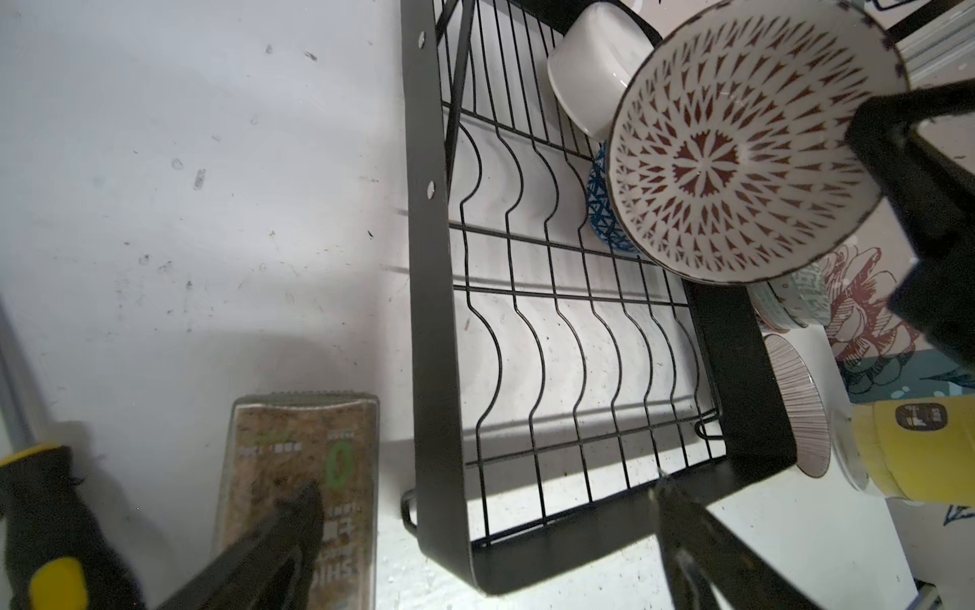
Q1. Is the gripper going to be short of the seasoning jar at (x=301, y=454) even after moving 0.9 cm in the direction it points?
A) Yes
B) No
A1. A)

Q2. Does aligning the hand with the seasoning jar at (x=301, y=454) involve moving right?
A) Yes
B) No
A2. B)

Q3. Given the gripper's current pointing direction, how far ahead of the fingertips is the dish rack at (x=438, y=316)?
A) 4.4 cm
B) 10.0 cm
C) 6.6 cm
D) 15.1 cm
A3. C)

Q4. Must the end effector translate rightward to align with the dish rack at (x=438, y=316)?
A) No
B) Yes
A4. A)

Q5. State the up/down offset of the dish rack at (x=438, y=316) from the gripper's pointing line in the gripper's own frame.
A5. Up by 1.5 cm.

